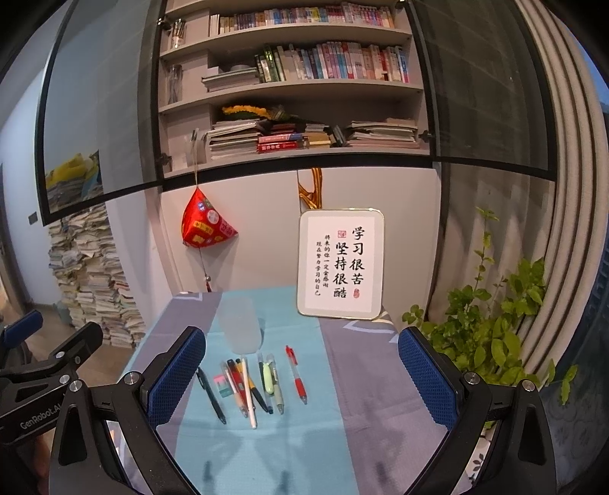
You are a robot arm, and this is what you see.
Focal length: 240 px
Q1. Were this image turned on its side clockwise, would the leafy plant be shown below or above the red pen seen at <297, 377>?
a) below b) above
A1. a)

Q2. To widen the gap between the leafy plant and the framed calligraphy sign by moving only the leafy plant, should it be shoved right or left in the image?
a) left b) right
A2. b)

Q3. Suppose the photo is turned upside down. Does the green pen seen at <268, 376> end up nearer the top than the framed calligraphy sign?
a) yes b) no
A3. a)

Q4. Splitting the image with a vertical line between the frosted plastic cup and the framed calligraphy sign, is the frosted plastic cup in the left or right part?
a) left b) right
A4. a)

